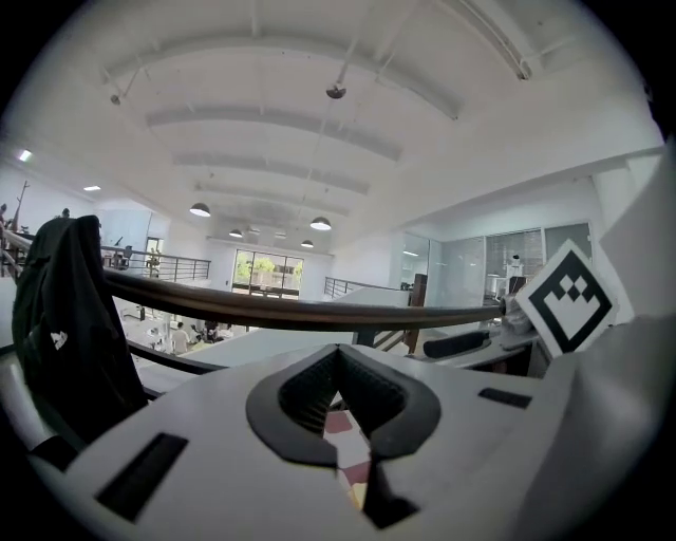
Figure out whether the point at <315, 284> or the point at <398, 130> is nearer the camera. -> point at <398, 130>
Distance between the point at <239, 160> and the point at <308, 180> please
Report lengths in m. -> 2.05
Please identify which of the point at <439, 149> and the point at <239, 160> is nearest the camera. -> point at <439, 149>
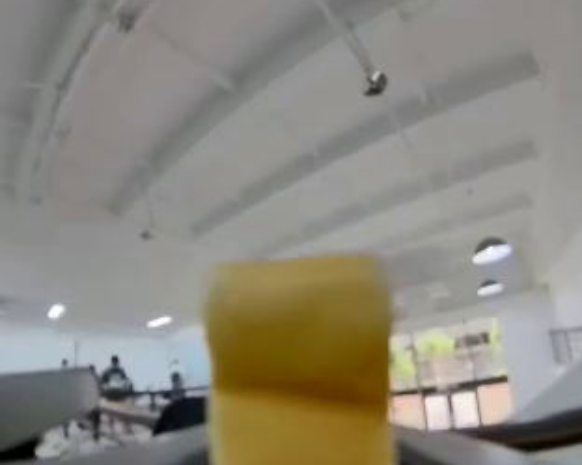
Figure out whether the point at <332, 140> or the point at <291, 34> is nearer the camera. -> point at <291, 34>
Distance between the point at <403, 180> and the point at <133, 88> please
Report lengths in m. -> 3.96
Please identify which of the point at <502, 105> and the point at <133, 88> is nearest the camera. -> point at <133, 88>
